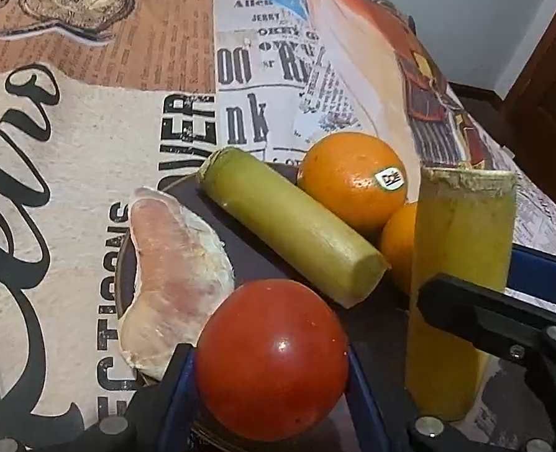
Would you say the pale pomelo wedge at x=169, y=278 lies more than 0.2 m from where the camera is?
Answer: No.
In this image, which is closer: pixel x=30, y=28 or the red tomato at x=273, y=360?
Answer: The red tomato at x=273, y=360.
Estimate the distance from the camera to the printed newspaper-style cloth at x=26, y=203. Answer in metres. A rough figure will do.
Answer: 0.19 m.
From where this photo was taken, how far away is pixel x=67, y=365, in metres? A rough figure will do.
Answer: 0.14 m.
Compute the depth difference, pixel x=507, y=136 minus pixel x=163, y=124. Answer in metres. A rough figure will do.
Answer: 1.47 m.
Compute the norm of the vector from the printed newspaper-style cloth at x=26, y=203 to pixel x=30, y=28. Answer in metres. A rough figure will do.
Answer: 0.20 m.
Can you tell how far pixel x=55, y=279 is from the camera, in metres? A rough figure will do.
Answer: 0.17 m.
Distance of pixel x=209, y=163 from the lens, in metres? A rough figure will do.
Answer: 0.20 m.
